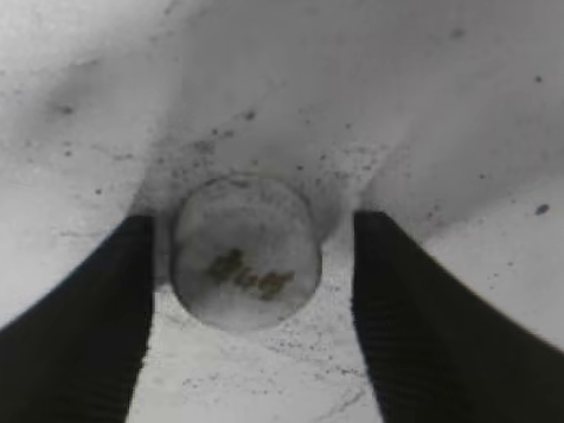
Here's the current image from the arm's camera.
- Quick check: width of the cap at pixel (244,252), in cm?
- 2.8 cm
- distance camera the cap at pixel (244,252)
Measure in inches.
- Maybe 4.1 in.
